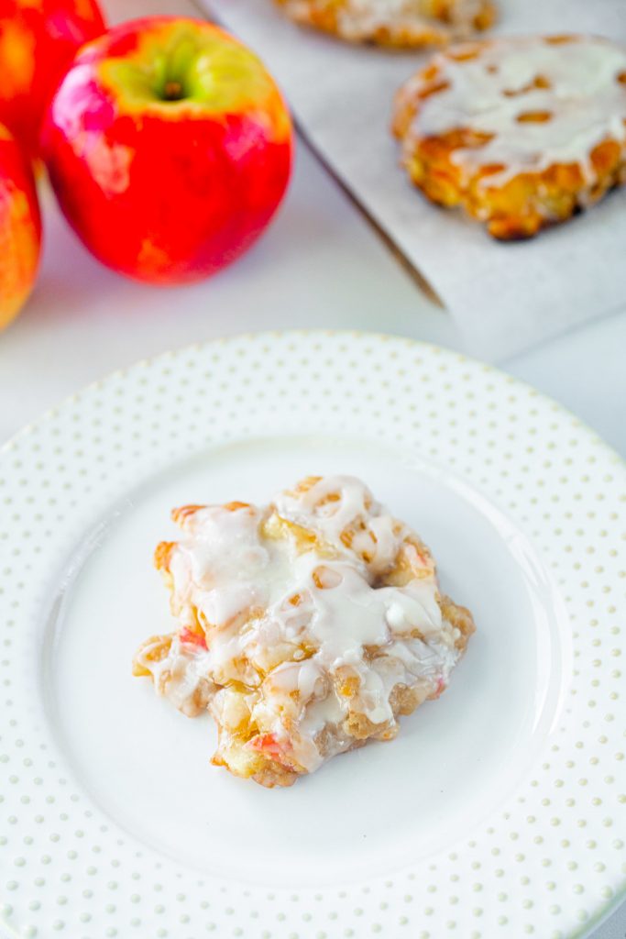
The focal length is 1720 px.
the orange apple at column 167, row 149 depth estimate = 49.1 cm
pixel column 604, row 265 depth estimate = 52.3 cm
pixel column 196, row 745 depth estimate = 41.4 cm
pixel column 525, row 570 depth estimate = 44.3 cm
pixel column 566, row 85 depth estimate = 55.0 cm
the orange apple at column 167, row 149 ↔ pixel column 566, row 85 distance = 14.0 cm
